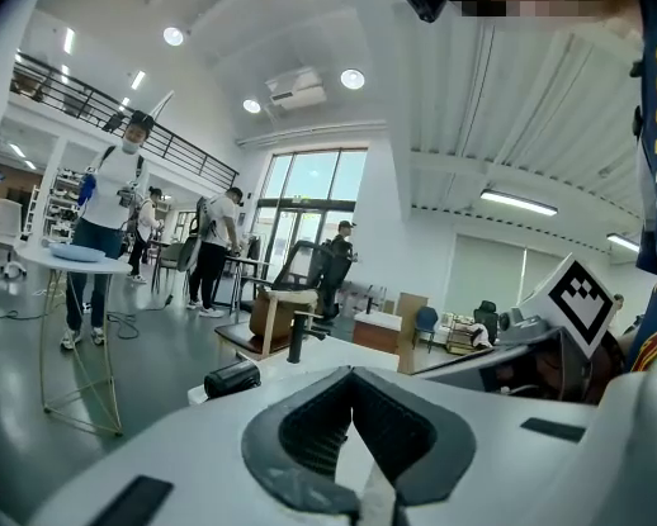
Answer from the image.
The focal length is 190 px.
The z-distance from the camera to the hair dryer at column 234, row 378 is 36.1 centimetres.
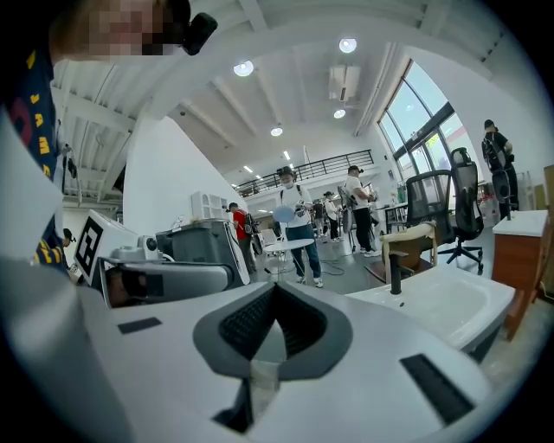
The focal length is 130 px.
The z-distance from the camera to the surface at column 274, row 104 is 402.6 centimetres.
